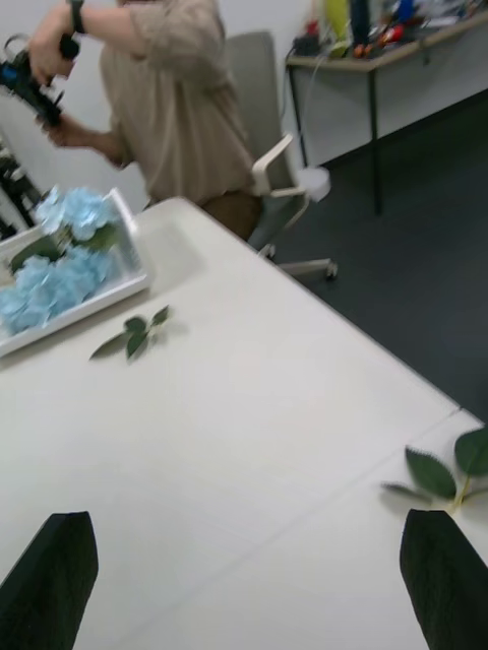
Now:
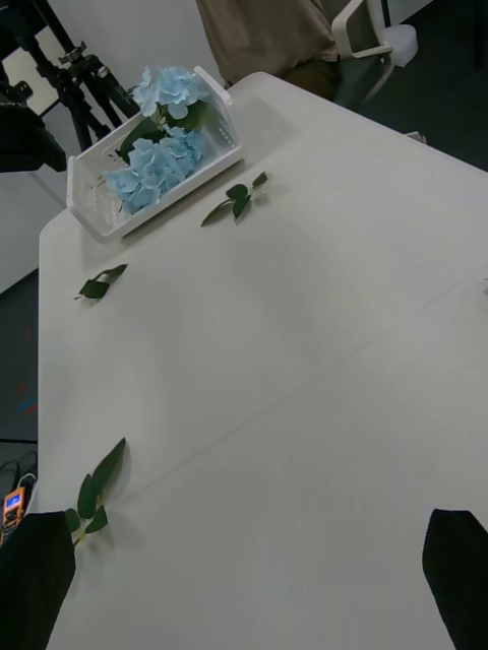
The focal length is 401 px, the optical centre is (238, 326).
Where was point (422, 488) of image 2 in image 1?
out of view
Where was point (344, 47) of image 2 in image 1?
[263, 186]
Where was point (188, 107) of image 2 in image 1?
[95, 229]
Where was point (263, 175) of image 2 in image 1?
[165, 310]
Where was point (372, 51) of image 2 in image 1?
[288, 192]
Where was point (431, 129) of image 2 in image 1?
[341, 259]
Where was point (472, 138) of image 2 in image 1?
[375, 272]
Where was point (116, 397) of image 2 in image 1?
out of view
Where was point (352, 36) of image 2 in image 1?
[271, 176]
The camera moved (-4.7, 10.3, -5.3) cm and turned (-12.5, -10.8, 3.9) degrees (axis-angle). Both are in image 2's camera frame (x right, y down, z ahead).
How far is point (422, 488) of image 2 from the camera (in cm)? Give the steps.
In image 1: out of view, so can't triangulate
Depth by eye ≈ 33.9 cm
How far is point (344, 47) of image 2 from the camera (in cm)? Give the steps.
In image 1: (263, 186)
Lens distortion: too large to triangulate
Depth by eye ≈ 118.1 cm
